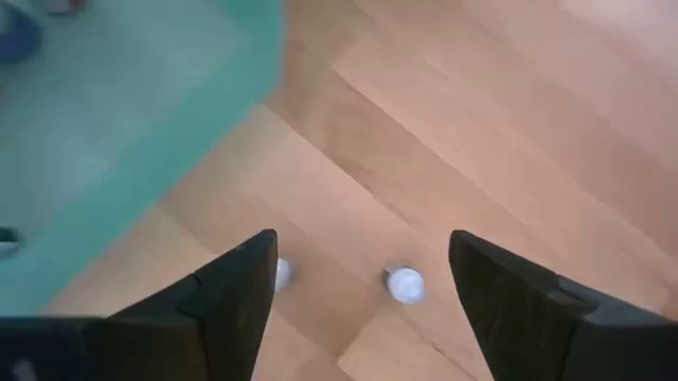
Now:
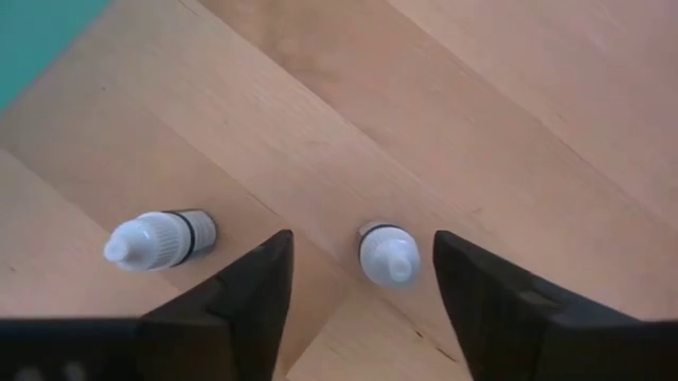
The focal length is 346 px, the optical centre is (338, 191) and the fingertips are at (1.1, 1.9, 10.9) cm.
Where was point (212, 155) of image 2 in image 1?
[290, 217]
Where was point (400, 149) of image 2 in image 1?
[412, 219]
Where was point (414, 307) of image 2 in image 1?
[419, 319]
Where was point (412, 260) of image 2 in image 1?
[422, 287]
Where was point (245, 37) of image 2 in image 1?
[315, 146]
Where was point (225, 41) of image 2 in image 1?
[302, 148]
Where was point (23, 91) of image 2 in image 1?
[178, 176]
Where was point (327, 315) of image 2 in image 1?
[362, 325]
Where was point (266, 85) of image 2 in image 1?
[328, 176]
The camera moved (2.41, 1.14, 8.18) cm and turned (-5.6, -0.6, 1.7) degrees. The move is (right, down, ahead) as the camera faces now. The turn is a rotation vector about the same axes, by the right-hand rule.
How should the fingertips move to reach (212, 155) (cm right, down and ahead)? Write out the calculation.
Match in image 1: (290, 217)
Lens distortion: small
Corrected for the turn = (290, 217) rotated by (5.6, 0.6, -1.7) degrees = (294, 184)
Disparity in x = 294 - 212 = 82 px
Pixels from centre = 294 - 338 = -44 px
Depth = (focal length · move right - pixels from centre · move ahead) / disparity = (346 · 2.41 - (-44) · 8.18) / 82 = (833.86 - (-359.92)) / 82 = 1193.78 / 82 = 14.6 cm
Right of the camera = (x - centre x) · depth / focal length = (212 - 338) · 14.6 / 346 = -5.3 cm
Down from the camera = (y - centre y) · depth / focal length = (155 - 191) · 14.6 / 346 = -1.5 cm
Offset = (right, down, depth) - fingertips = (-5.3, -1.5, 14.6) - (1.1, 1.9, 10.9) = (-6.4, -3.4, 3.7) cm
Is that point where the fingertips would close? no
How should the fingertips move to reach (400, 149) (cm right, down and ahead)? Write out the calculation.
Match in image 1: (412, 219)
Lens distortion: small
Corrected for the turn = (412, 219) rotated by (5.6, 0.6, -1.7) degrees = (416, 183)
Disparity in y = 183 - 149 = 34 px
Pixels from centre = 183 - 191 = -8 px
Depth = (focal length · move down - pixels from centre · move ahead) / disparity = (346 · 1.14 - (-8) · 8.18) / 34 = (394.44 - (-65.44)) / 34 = 459.88 / 34 = 13.5 cm
Right of the camera = (x - centre x) · depth / focal length = (400 - 338) · 13.5 / 346 = 2.4 cm
Down from the camera = (y - centre y) · depth / focal length = (149 - 191) · 13.5 / 346 = -1.6 cm
Offset = (right, down, depth) - fingertips = (2.4, -1.6, 13.5) - (1.1, 1.9, 10.9) = (1.3, -3.5, 2.6) cm
Is that point where the fingertips would close? no
